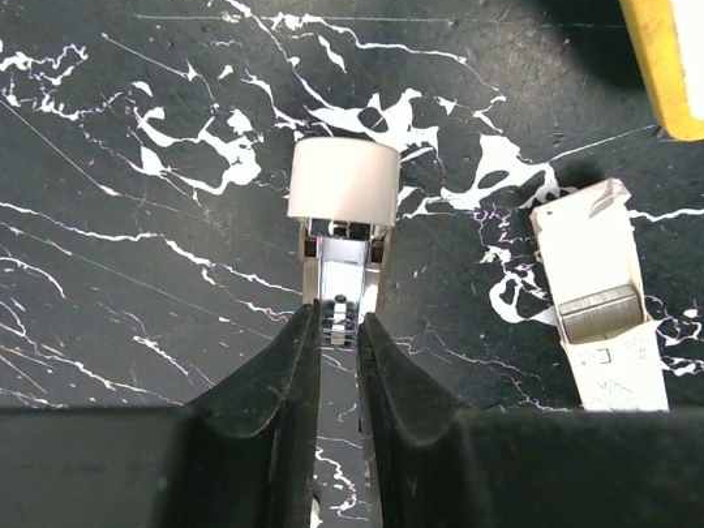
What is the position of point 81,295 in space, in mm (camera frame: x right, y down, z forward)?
(-105, 12, 197)

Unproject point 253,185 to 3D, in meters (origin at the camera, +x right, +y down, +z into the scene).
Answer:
(-0.033, -0.026, 0.169)

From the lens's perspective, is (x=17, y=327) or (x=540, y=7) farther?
(x=17, y=327)

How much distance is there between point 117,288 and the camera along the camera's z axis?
194 millimetres

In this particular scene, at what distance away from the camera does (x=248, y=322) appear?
200mm

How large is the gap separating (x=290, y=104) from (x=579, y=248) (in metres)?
0.099

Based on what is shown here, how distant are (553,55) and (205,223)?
0.400ft

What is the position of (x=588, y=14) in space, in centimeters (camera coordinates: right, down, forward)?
(6.5, -6.8, 13.8)

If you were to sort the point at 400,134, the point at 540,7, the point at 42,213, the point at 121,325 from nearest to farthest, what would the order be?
the point at 540,7 → the point at 400,134 → the point at 42,213 → the point at 121,325

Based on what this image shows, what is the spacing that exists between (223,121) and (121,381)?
0.422ft

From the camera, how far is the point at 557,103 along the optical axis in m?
0.151

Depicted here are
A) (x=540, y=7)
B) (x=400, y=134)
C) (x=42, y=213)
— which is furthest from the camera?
(x=42, y=213)

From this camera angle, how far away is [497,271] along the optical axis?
0.599 feet

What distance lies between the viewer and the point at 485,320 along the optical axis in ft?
0.637

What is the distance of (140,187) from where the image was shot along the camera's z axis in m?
0.171

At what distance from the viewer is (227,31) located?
0.473ft

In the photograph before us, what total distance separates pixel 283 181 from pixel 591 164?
0.098 meters

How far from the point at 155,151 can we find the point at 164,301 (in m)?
0.061

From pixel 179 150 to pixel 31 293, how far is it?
0.299ft

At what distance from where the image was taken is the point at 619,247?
6.19 inches

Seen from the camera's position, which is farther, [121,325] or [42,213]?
[121,325]

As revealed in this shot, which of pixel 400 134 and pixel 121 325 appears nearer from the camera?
pixel 400 134

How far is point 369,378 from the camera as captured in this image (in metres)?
0.092
